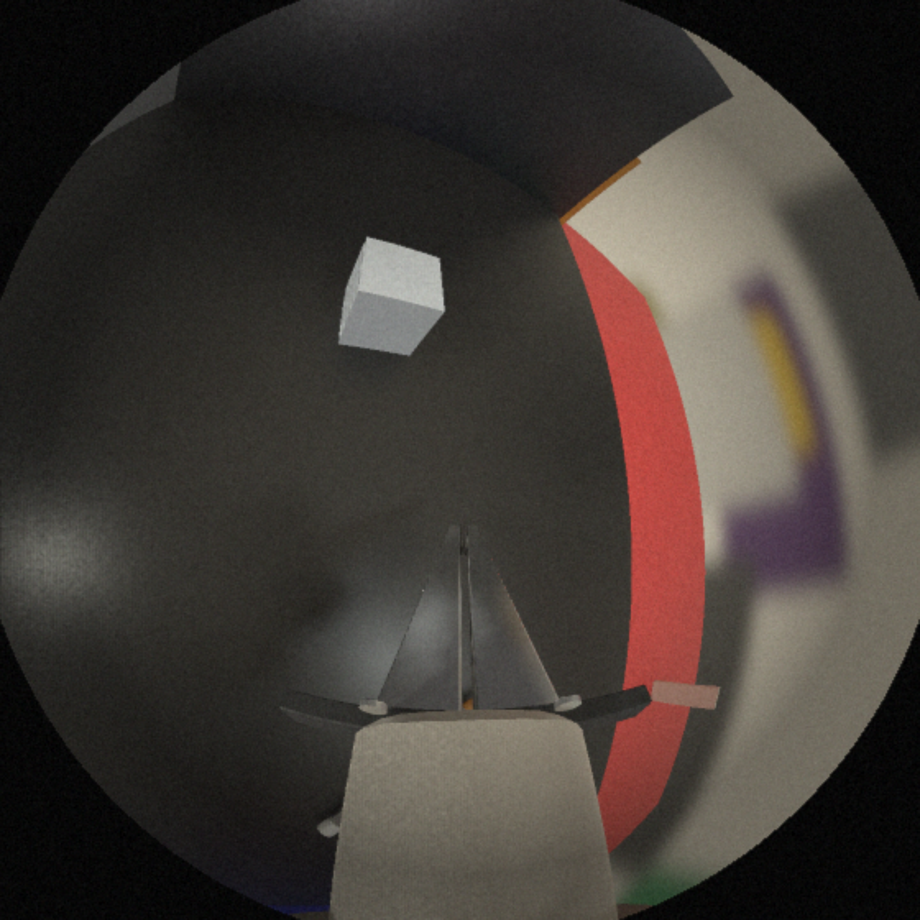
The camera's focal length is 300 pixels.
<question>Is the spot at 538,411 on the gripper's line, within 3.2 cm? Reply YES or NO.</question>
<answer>NO</answer>
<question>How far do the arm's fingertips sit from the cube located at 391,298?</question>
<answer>10.3 cm</answer>
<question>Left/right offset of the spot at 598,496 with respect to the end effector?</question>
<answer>Right by 11.1 cm</answer>
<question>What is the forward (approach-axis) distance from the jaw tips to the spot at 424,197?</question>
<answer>19.4 cm</answer>
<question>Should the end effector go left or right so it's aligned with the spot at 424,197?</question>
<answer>Left</answer>
